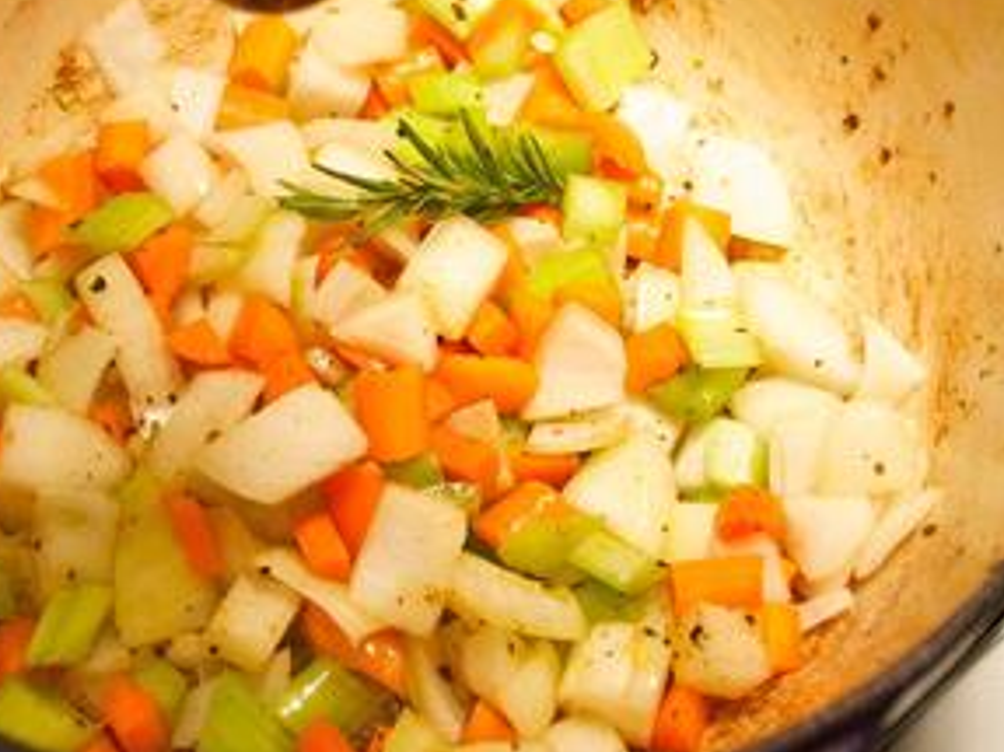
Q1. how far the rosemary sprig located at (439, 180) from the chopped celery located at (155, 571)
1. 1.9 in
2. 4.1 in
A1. 2.

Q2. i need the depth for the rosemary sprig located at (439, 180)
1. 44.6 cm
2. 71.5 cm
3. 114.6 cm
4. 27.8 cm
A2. 1.

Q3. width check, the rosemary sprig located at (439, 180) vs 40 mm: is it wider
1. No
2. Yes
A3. 1.

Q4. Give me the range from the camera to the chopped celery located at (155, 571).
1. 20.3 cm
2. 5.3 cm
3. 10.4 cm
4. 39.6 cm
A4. 4.

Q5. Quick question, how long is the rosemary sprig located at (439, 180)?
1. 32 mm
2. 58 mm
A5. 2.

